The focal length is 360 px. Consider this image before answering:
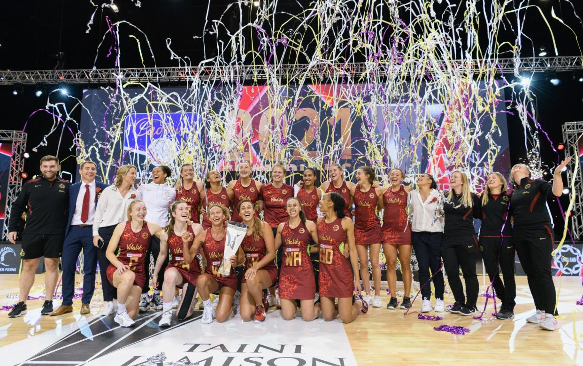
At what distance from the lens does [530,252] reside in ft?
10.2

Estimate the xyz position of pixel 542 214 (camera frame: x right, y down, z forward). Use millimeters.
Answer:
(2133, 271, 3076)

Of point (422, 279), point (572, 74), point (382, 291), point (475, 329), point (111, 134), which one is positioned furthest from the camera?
point (572, 74)

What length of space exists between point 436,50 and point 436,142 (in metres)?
1.42

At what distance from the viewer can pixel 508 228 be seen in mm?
3357

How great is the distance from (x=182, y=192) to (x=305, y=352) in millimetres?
2240

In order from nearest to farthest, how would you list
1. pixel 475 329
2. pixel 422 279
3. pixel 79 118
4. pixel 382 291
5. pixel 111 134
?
pixel 475 329
pixel 422 279
pixel 382 291
pixel 111 134
pixel 79 118

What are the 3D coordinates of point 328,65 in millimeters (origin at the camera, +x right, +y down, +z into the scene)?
(724, -2276, 7020)

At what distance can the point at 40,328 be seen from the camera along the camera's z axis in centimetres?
295

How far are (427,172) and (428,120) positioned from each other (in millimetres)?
895

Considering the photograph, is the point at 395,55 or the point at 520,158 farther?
the point at 520,158

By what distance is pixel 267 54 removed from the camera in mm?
7855

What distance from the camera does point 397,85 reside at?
5426mm

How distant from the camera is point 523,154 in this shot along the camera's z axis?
25.8 ft

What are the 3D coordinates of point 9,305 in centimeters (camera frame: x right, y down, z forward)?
(-303, 131, 388)

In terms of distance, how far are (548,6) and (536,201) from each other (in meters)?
5.31

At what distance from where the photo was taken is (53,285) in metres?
3.50

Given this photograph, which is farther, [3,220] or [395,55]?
[3,220]

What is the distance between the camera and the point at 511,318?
134 inches

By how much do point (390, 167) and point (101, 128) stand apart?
20.0 ft

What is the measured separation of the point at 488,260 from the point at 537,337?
28.8 inches

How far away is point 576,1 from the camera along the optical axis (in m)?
6.55

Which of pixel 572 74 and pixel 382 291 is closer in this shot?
pixel 382 291
